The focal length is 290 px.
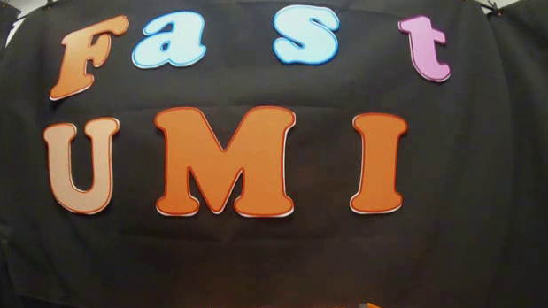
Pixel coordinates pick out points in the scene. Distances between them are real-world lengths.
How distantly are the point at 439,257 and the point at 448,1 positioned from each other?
116.3 centimetres

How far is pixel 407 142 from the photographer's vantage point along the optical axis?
0.761 meters

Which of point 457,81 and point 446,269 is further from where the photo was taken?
point 457,81

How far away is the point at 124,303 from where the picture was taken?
71.5 centimetres

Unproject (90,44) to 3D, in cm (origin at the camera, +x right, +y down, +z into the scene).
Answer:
(-64.3, -47.0, 76.9)

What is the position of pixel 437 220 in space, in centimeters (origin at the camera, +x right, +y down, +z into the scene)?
(49.2, 21.5, 73.4)

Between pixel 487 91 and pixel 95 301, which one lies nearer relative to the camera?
pixel 95 301

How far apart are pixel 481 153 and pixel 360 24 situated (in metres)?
0.622

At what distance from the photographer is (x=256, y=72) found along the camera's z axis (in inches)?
30.18

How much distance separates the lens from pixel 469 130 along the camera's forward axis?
0.773 m

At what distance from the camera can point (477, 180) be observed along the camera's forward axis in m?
0.752

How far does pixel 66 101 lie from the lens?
743 millimetres

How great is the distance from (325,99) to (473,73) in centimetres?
59.7

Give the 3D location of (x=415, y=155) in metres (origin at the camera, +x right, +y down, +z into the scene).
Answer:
(0.409, -0.005, 0.757)

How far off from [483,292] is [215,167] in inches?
41.45

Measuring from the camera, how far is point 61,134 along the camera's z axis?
0.734 meters

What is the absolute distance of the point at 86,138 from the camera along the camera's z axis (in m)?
0.736

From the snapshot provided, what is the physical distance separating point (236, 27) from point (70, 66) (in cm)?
59.6

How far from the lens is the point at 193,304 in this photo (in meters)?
0.720

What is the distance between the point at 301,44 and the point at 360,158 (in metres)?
0.417
